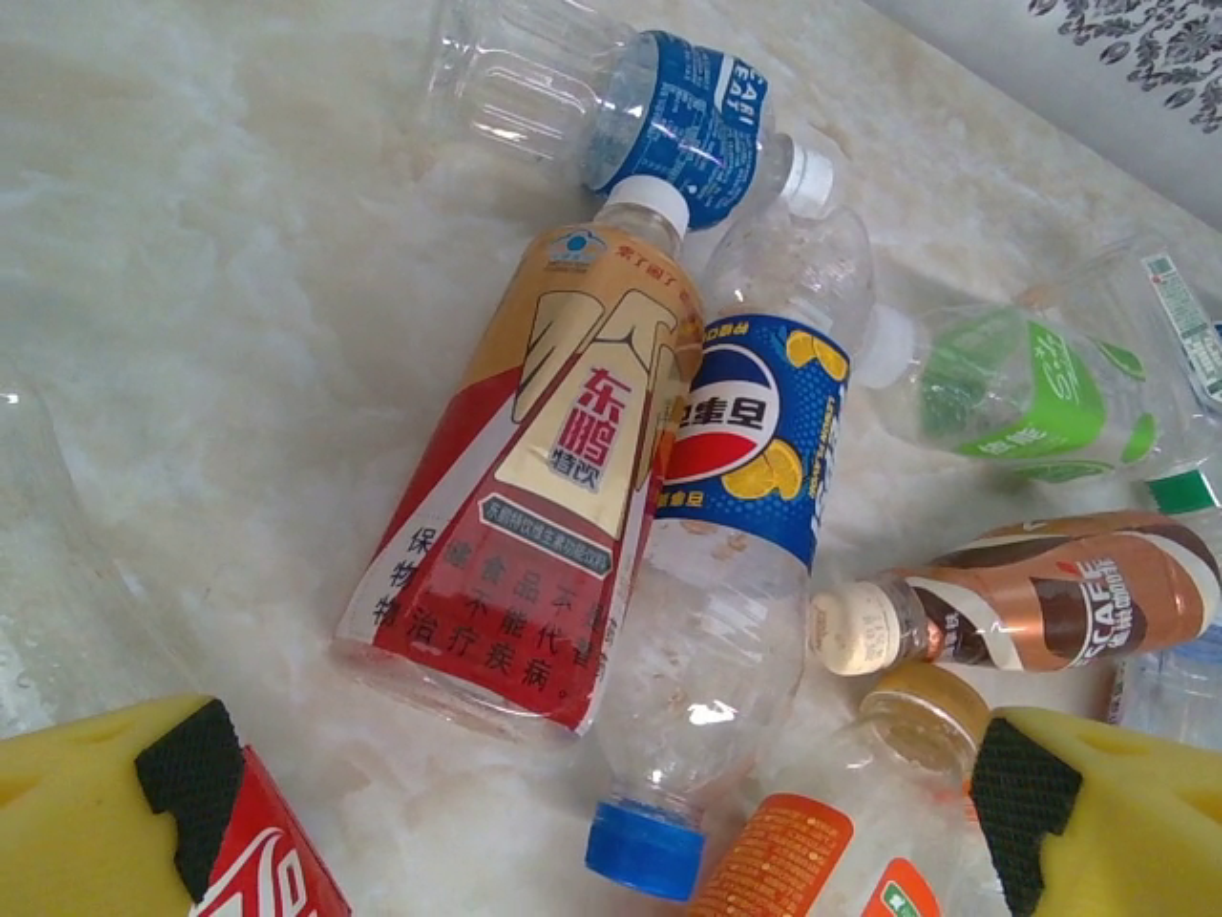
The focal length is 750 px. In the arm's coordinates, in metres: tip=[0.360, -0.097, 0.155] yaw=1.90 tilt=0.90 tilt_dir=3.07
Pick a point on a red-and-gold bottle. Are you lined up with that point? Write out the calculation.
Red-and-gold bottle: at (545, 516)
Where the gripper would land if it went straight down: (384, 737)
Error right in the image ≈ 0.019 m
Error up in the image ≈ 0.050 m
Image right, in the arm's axes = (cos(yaw), sin(yaw)) = (cos(1.90), sin(1.90)) = (-0.323, 0.946)
Image up, in the arm's axes = (-sin(yaw), cos(yaw)) = (-0.946, -0.323)
Move = error right × image right + error up × image up = 0.019 × (-0.323, 0.946) + 0.050 × (-0.946, -0.323) = (-0.053, 0.002) m
New position = tip + move = (0.360, -0.097) + (-0.053, 0.002) = (0.307, -0.095) m
Distance to move = √((-0.053)² + 0.002²) = 0.053 m
Lined up (within 0.02 m)? 0.053 ≥ 0.02, so no
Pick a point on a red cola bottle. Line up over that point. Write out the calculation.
Red cola bottle: at (268, 860)
Where the gripper would land if it went straight down: (384, 737)
Error right in the image ≈ -0.031 m
Error up in the image ≈ -0.024 m
Image right, in the arm's axes = (cos(yaw), sin(yaw)) = (cos(1.90), sin(1.90)) = (-0.323, 0.946)
Image up, in the arm's axes = (-sin(yaw), cos(yaw)) = (-0.946, -0.323)
Move = error right × image right + error up × image up = -0.031 × (-0.323, 0.946) + (-0.024) × (-0.946, -0.323) = (0.033, -0.022) m
New position = tip + move = (0.360, -0.097) + (0.033, -0.022) = (0.393, -0.119) m
Distance to move = √(0.033² + (-0.022)²) = 0.040 m
Lined up already (within 0.02 m)? 0.040 ≥ 0.02, so no
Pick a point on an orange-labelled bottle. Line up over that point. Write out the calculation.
Orange-labelled bottle: at (821, 860)
Where the gripper would land if it went straight down: (384, 737)
Error right in the image ≈ 0.109 m
Error up in the image ≈ -0.030 m
Image right, in the arm's axes = (cos(yaw), sin(yaw)) = (cos(1.90), sin(1.90)) = (-0.323, 0.946)
Image up, in the arm's axes = (-sin(yaw), cos(yaw)) = (-0.946, -0.323)
Move = error right × image right + error up × image up = 0.109 × (-0.323, 0.946) + (-0.030) × (-0.946, -0.323) = (-0.007, 0.113) m
New position = tip + move = (0.360, -0.097) + (-0.007, 0.113) = (0.353, 0.016) m
Distance to move = √((-0.007)² + 0.113²) = 0.113 m
Lined up already (within 0.02 m)? 0.113 ≥ 0.02, so no
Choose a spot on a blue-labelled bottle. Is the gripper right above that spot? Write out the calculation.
Blue-labelled bottle: at (736, 497)
Where the gripper would land if it went straight down: (384, 737)
Error right in the image ≈ 0.081 m
Error up in the image ≈ 0.066 m
Image right, in the arm's axes = (cos(yaw), sin(yaw)) = (cos(1.90), sin(1.90)) = (-0.323, 0.946)
Image up, in the arm's axes = (-sin(yaw), cos(yaw)) = (-0.946, -0.323)
Move = error right × image right + error up × image up = 0.081 × (-0.323, 0.946) + 0.066 × (-0.946, -0.323) = (-0.089, 0.055) m
New position = tip + move = (0.360, -0.097) + (-0.089, 0.055) = (0.271, -0.042) m
Distance to move = √((-0.089)² + 0.055²) = 0.105 m
Lined up (within 0.02 m)? 0.105 ≥ 0.02, so no
